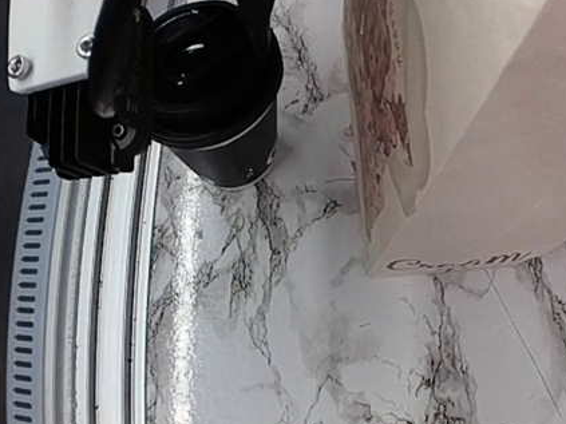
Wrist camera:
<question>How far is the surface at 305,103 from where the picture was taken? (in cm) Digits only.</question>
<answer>34.8</answer>
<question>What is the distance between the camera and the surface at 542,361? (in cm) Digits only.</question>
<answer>27.6</answer>
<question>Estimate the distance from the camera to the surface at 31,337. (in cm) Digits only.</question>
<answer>31.6</answer>
